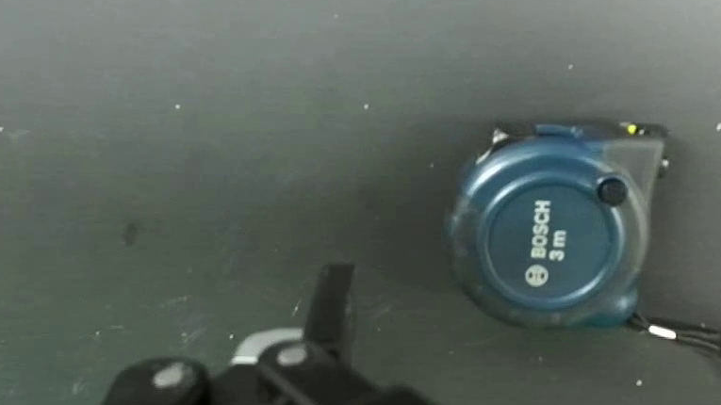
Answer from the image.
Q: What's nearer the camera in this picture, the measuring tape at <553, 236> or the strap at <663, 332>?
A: That's the measuring tape.
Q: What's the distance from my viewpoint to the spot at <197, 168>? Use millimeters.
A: The camera is 249 mm from the spot at <197, 168>.
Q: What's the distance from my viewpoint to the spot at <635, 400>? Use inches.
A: Looks like 10 in.
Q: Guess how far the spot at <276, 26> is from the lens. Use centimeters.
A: Depth: 23 cm.
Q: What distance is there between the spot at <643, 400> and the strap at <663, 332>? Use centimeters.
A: About 3 cm.
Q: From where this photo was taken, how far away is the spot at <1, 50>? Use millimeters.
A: Looks like 249 mm.
